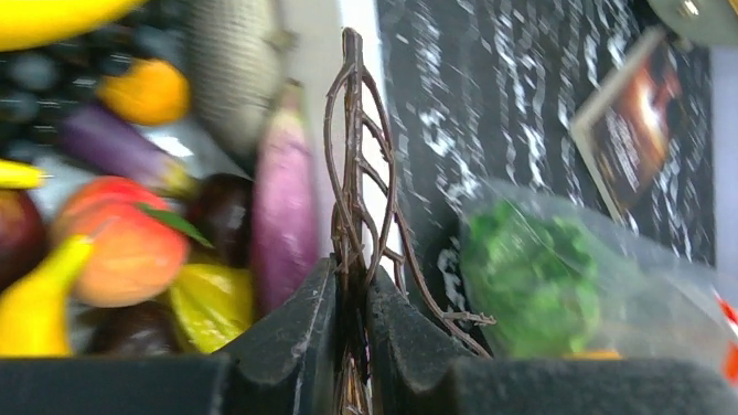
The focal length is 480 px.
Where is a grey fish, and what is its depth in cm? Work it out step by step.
Location: (241, 42)
Opposite edges: (188, 56), (285, 53)
Size in the image = √((285 − 188)² + (56 − 53)²) = 97 px
Physical size ≈ 5.4 cm
Distance from the camera = focal length × physical size ÷ size in the image = 480 × 5.4 ÷ 97 = 26.7 cm
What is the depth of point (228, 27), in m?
0.26
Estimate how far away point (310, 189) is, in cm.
27.7
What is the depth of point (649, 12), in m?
0.61
